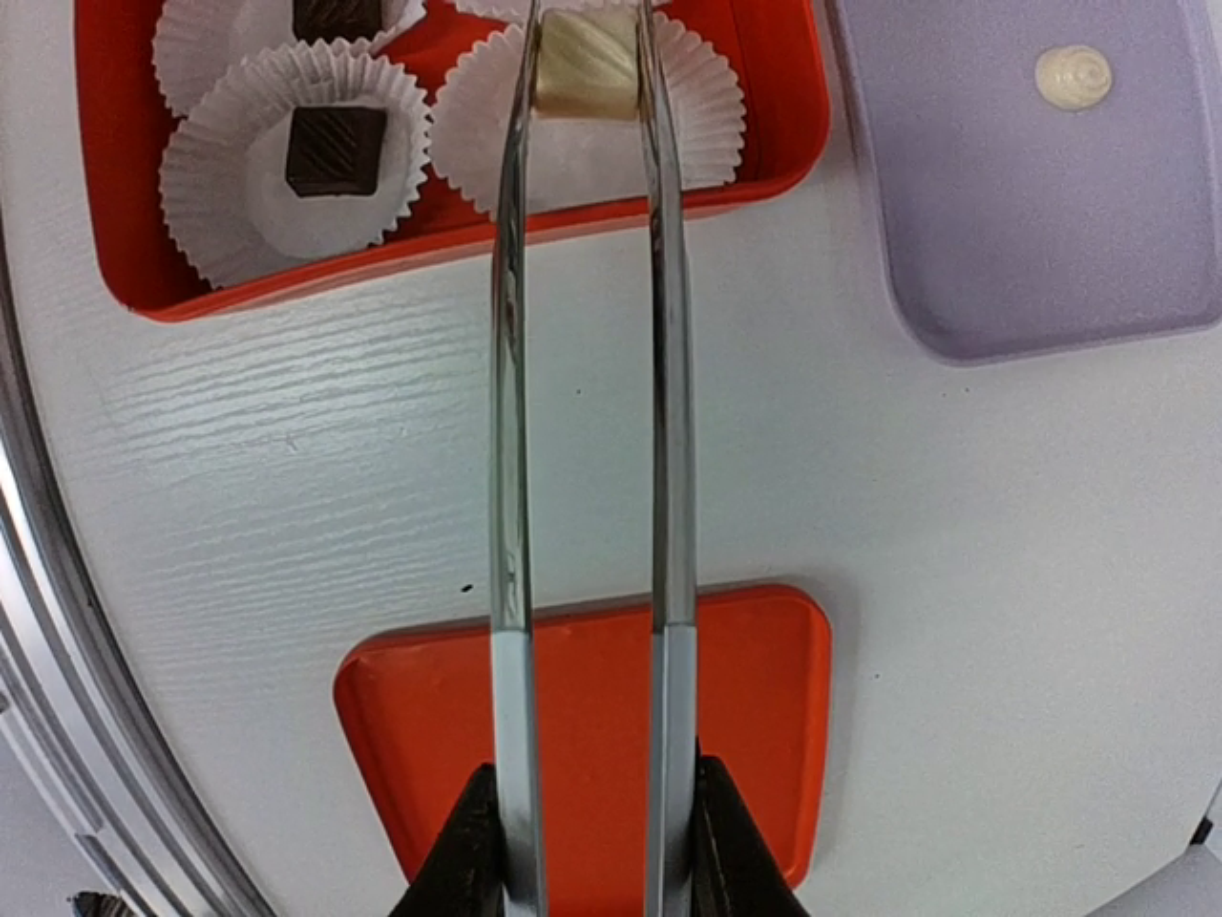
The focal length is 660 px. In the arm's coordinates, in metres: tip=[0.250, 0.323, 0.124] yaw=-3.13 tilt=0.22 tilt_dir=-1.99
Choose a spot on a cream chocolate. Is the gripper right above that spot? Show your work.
Cream chocolate: at (585, 67)
Going straight down, the gripper lands at: (556, 519)
Error right in the picture ≈ 0.007 m
Error up in the picture ≈ 0.125 m
Picture right, in the arm's axes = (cos(yaw), sin(yaw)) = (cos(-3.13), sin(-3.13)) = (-1.000, -0.012)
Picture up, in the arm's axes = (-sin(yaw), cos(yaw)) = (0.012, -1.000)
Move = error right × picture right + error up × picture up = 0.007 × (-1.000, -0.012) + 0.125 × (0.012, -1.000) = (-0.005, -0.125) m
Goal = tip + move = (0.250, 0.323) + (-0.005, -0.125) = (0.245, 0.198) m
Distance to move = √((-0.005)² + (-0.125)²) = 0.125 m
Lined up (within 0.02 m)? 0.125 ≥ 0.02, so no
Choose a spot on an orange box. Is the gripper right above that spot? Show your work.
Orange box: at (384, 249)
Going straight down, the gripper lands at: (556, 519)
Error right in the picture ≈ -0.038 m
Error up in the picture ≈ 0.085 m
Picture right, in the arm's axes = (cos(yaw), sin(yaw)) = (cos(-3.13), sin(-3.13)) = (-1.000, -0.012)
Picture up, in the arm's axes = (-sin(yaw), cos(yaw)) = (0.012, -1.000)
Move = error right × picture right + error up × picture up = -0.038 × (-1.000, -0.012) + 0.085 × (0.012, -1.000) = (0.039, -0.085) m
Goal = tip + move = (0.250, 0.323) + (0.039, -0.085) = (0.289, 0.238) m
Distance to move = √(0.039² + (-0.085)²) = 0.094 m
Lined up (within 0.02 m)? 0.094 ≥ 0.02, so no
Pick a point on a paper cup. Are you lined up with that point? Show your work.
Paper cup: at (716, 113)
Going straight down, the gripper lands at: (556, 519)
Error right in the picture ≈ 0.045 m
Error up in the picture ≈ 0.123 m
Picture right, in the arm's axes = (cos(yaw), sin(yaw)) = (cos(-3.13), sin(-3.13)) = (-1.000, -0.012)
Picture up, in the arm's axes = (-sin(yaw), cos(yaw)) = (0.012, -1.000)
Move = error right × picture right + error up × picture up = 0.045 × (-1.000, -0.012) + 0.123 × (0.012, -1.000) = (-0.044, -0.124) m
Goal = tip + move = (0.250, 0.323) + (-0.044, -0.124) = (0.206, 0.199) m
Distance to move = √((-0.044)² + (-0.124)²) = 0.132 m
Lined up (within 0.02 m)? 0.132 ≥ 0.02, so no
